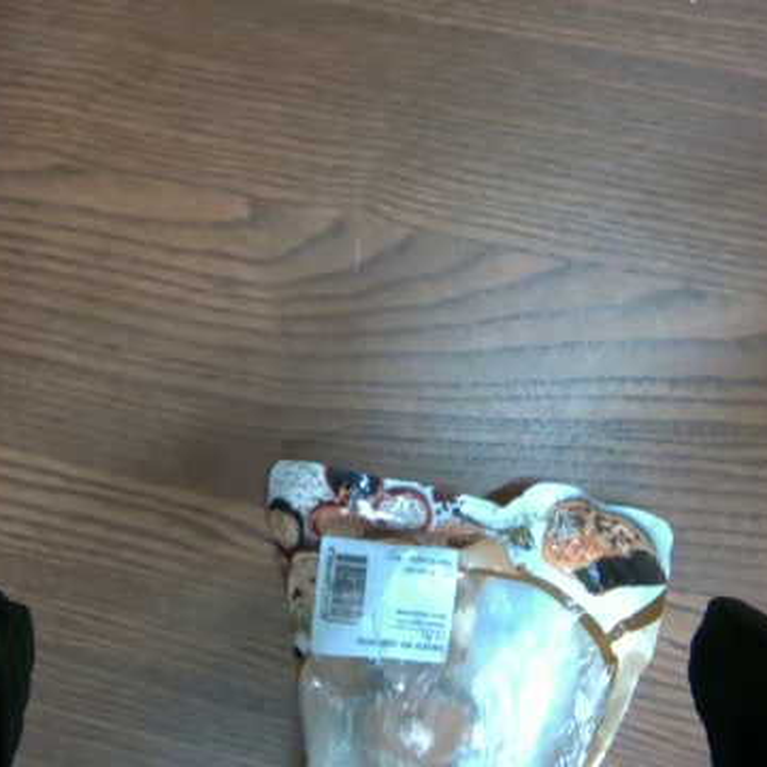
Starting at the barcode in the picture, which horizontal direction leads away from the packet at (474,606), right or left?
left
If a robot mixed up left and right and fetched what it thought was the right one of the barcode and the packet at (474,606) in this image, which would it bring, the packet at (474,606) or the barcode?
the barcode
